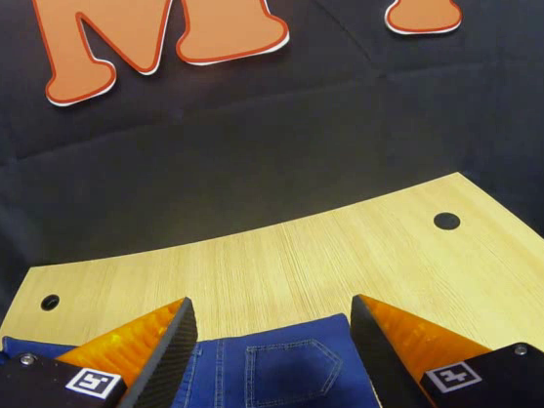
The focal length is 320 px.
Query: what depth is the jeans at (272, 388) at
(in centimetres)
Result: around 33.0 centimetres
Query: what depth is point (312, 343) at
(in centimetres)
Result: around 38.9 centimetres
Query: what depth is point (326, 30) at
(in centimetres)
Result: around 35.9 centimetres
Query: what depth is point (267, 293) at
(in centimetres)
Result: around 49.5 centimetres
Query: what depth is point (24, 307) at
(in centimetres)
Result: around 50.4 centimetres
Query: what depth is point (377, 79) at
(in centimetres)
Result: around 43.1 centimetres
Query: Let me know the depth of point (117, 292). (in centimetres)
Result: around 53.7 centimetres
